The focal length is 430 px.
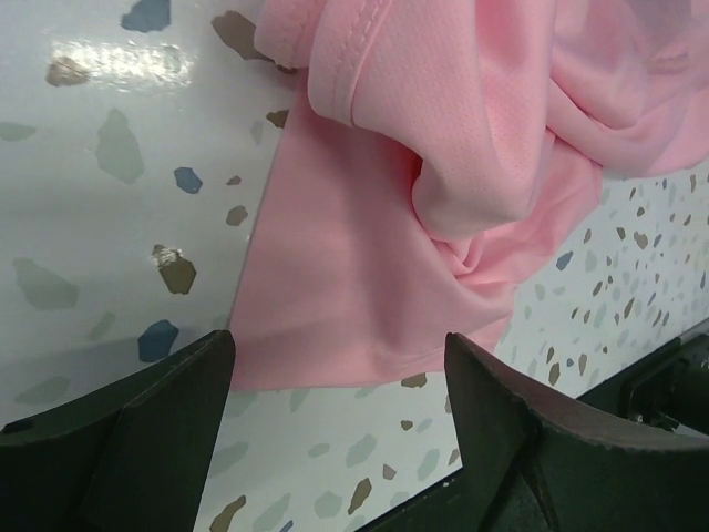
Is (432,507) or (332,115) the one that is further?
(432,507)

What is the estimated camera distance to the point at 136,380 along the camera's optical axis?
97 millimetres

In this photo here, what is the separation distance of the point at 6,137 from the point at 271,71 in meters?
0.08

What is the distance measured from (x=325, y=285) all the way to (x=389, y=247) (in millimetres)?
32

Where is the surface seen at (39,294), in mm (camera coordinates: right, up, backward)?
(-96, -7, -127)

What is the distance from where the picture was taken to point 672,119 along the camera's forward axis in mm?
293

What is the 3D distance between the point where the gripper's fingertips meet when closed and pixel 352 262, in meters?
0.05

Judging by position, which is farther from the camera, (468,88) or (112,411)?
(468,88)

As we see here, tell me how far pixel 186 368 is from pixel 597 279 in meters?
0.32

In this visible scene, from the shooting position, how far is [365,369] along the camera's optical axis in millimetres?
209

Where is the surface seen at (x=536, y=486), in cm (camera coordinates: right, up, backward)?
(3.0, -3.7, -7.3)

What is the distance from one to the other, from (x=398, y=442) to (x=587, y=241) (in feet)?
0.64

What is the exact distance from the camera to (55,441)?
61 millimetres

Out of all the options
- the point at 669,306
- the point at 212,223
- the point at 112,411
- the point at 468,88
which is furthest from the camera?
the point at 669,306

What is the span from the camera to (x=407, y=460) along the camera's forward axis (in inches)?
9.57

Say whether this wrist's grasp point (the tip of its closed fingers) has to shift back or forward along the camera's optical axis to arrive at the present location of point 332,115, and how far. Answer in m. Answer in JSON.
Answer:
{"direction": "back", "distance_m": 0.029}

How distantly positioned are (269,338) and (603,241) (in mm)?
265

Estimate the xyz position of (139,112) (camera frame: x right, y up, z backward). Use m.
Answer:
(-0.068, 0.048, -0.131)

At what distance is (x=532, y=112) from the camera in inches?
4.64

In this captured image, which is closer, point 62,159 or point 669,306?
point 62,159

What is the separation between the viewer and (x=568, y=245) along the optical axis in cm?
29.2

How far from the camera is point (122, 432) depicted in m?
0.08

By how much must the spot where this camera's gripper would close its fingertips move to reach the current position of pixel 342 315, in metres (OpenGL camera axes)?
(0.000, 0.004, -0.046)

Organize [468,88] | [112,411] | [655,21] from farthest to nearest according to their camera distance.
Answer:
[655,21], [468,88], [112,411]

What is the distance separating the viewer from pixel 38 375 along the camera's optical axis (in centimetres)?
13.1

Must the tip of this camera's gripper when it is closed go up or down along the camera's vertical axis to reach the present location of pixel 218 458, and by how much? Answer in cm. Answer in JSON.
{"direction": "down", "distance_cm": 5.2}

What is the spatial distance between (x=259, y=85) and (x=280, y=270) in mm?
68
